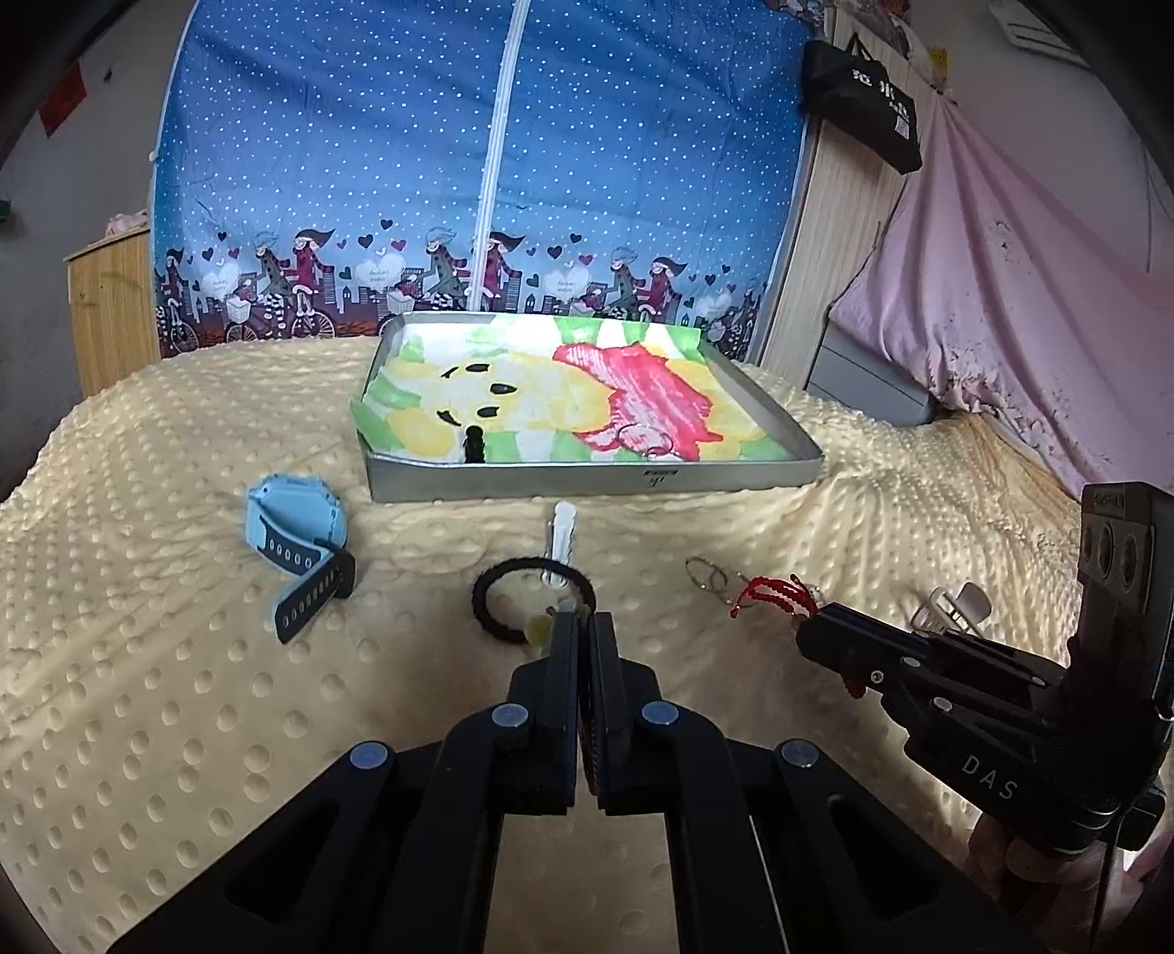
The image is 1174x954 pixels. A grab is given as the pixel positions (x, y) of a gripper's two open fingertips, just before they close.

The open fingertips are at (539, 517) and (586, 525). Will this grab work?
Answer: Yes

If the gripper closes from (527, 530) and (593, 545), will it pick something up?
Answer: No

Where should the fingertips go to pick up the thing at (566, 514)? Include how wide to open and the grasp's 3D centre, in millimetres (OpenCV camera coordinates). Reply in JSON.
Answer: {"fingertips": [[531, 516], [593, 531]], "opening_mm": 35, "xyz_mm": [-10, 7, 253]}

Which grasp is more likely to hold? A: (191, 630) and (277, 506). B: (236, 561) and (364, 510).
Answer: B

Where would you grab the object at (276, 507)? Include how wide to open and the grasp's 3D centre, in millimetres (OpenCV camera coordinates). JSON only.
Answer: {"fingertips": [[244, 512], [362, 578]], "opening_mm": 89, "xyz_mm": [-138, 15, 188]}

